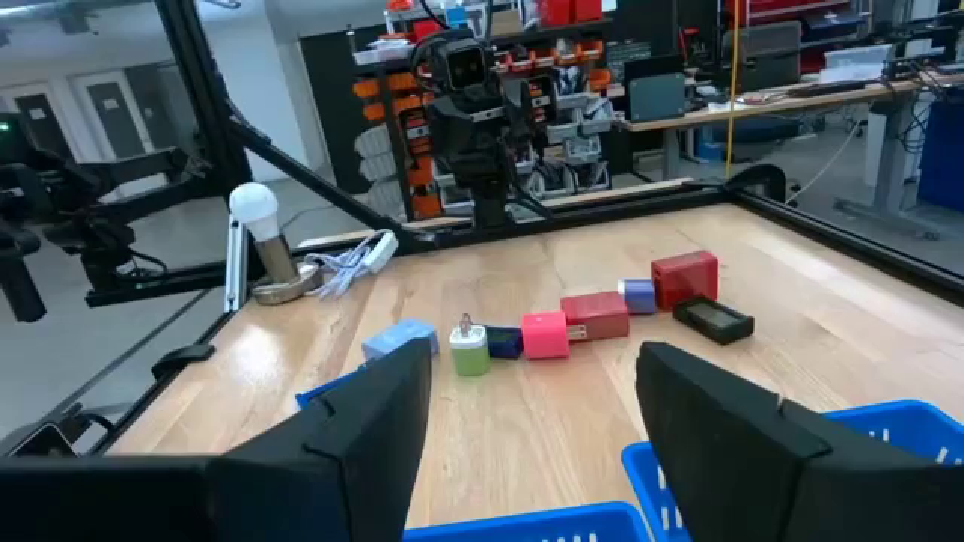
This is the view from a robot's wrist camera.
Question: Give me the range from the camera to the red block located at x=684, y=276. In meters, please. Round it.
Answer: 0.45 m

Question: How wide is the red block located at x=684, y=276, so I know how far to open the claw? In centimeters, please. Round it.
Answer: 6 cm

